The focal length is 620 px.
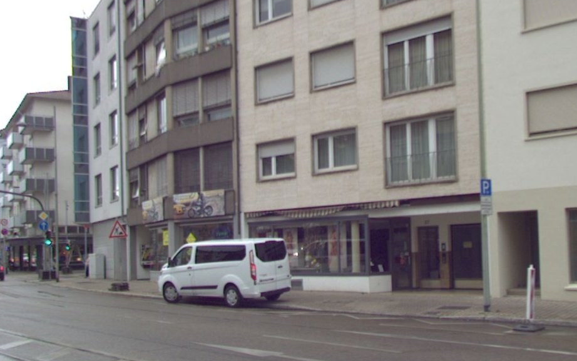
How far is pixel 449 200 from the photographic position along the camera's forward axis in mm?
19052

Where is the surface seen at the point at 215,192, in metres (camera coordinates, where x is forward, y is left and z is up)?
(25.15, 2.93, -0.49)

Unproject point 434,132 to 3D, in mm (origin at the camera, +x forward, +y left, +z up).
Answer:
(19672, -4540, 1448)

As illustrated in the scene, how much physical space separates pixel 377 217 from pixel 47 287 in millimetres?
21048

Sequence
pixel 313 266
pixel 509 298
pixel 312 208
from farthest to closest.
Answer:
1. pixel 313 266
2. pixel 312 208
3. pixel 509 298

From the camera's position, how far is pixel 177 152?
27.3 metres

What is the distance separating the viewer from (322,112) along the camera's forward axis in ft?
72.9

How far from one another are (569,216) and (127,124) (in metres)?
23.1

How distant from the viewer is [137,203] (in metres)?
31.1

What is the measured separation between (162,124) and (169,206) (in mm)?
4254

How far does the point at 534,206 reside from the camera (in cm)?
1724

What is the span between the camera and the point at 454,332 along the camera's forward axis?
12.2 m

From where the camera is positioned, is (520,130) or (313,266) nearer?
(520,130)

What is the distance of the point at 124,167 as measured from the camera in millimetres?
33164

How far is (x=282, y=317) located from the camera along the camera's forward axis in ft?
51.4

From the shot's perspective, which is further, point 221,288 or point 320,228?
point 320,228

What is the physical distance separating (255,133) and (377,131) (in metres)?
5.43

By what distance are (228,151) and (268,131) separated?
2.76 m

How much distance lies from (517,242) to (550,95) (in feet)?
14.5

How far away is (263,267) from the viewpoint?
60.0ft

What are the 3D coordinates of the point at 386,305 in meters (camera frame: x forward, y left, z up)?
(17.63, -2.80, -3.49)

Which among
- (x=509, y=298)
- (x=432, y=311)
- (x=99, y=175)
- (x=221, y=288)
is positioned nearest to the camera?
(x=432, y=311)

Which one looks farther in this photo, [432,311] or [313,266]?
[313,266]
